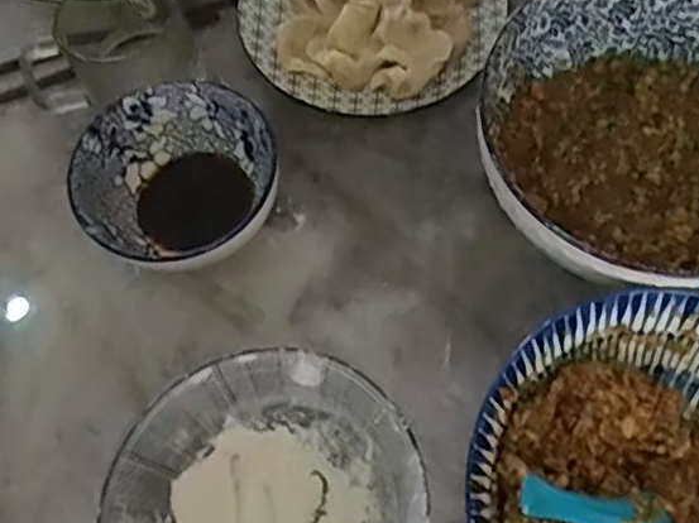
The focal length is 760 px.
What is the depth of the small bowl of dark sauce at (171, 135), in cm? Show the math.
Endpoints: (67, 176), (278, 176)
True size ≈ 13.8 cm
Size in the image = 278 − 67 = 211 px
Depth = focal length × true size / size in the image = 760 × 13.8 / 211 = 49.7 cm
